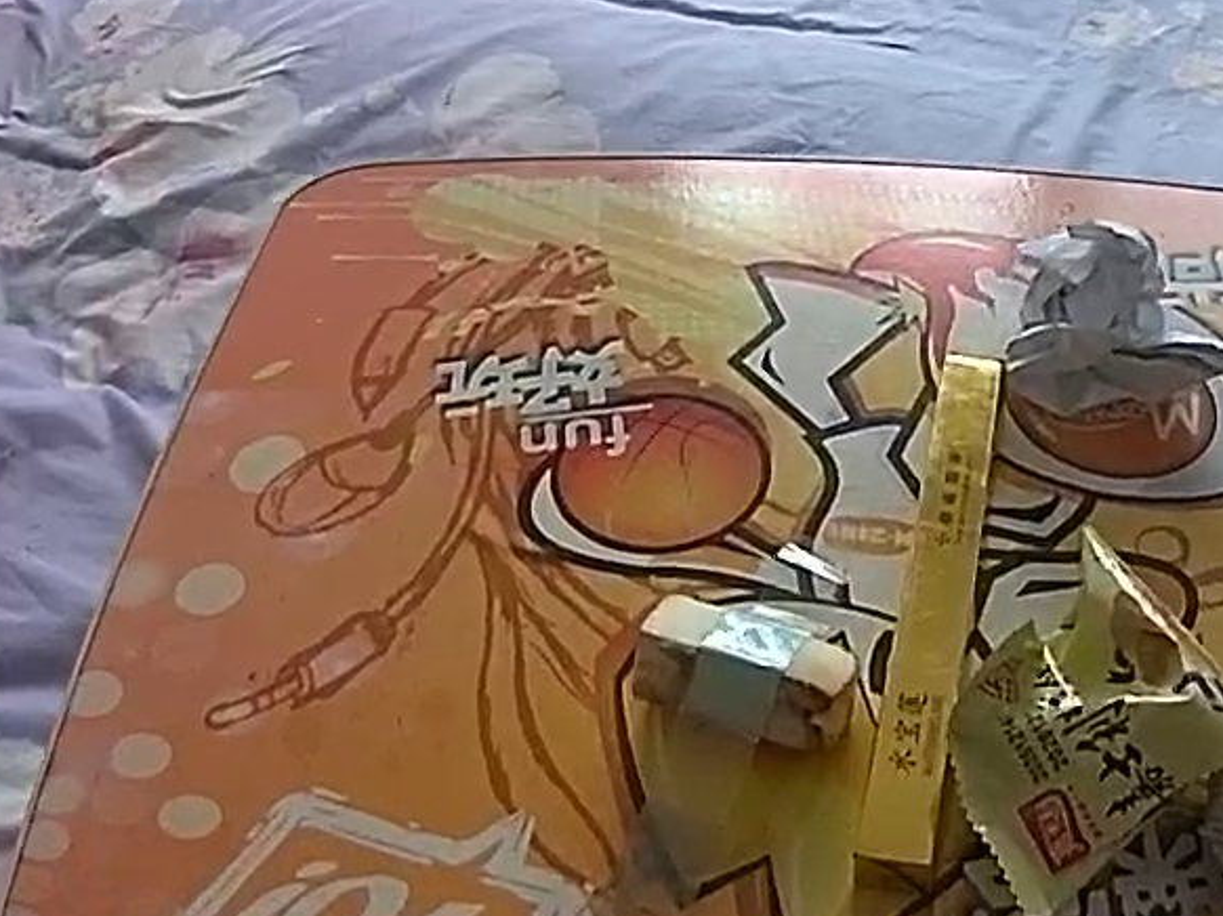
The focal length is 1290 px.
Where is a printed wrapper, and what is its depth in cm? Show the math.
Position in the image: (1087, 736)
Endpoints: (965, 812), (1184, 629)
Size in pixels = sqrt((1184 - 965)^2 + (812 - 629)^2) = 285 px
True size: about 6.2 cm
Depth = focal length * true size / size in pixels = 1290 * 6.2 / 285 = 28.1 cm
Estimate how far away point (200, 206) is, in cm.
80.4
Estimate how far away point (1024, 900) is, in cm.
25.8
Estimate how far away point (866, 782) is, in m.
0.289
